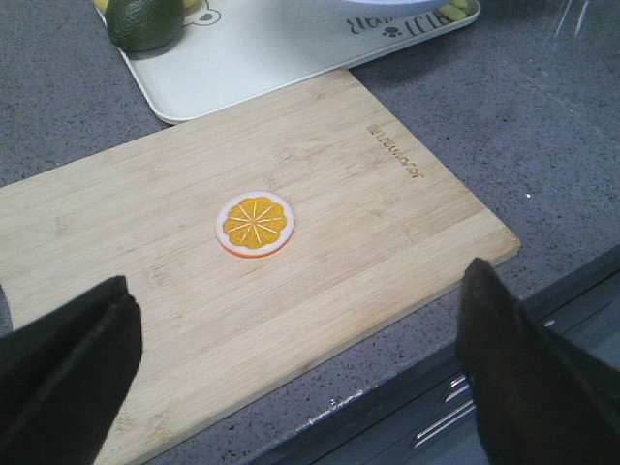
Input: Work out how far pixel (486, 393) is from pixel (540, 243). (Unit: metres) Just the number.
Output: 0.286
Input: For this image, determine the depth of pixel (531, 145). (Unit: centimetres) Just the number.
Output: 40.5
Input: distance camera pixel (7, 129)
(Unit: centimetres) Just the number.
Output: 43.8
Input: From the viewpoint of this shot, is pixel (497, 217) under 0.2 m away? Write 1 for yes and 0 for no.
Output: 0
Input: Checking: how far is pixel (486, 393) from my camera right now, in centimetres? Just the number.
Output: 9.2
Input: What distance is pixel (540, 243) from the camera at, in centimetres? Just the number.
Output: 34.6
